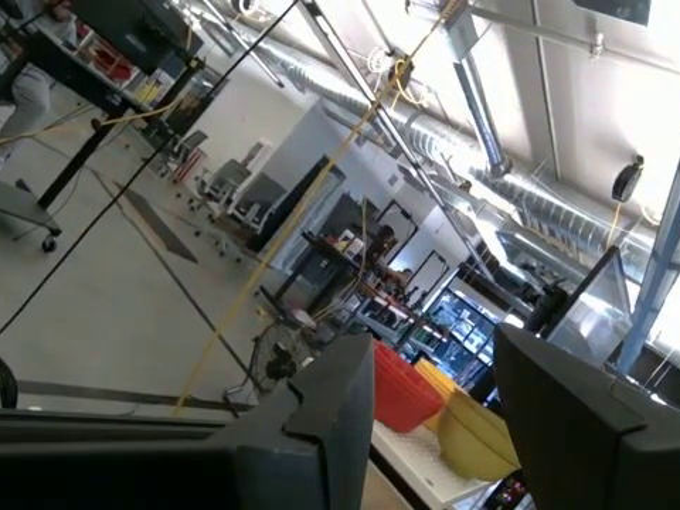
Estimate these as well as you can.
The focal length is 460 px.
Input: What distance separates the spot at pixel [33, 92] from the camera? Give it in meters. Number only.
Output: 2.723
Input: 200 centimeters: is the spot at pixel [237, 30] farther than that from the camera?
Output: yes
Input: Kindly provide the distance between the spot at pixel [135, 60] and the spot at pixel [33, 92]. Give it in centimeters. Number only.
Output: 60.6
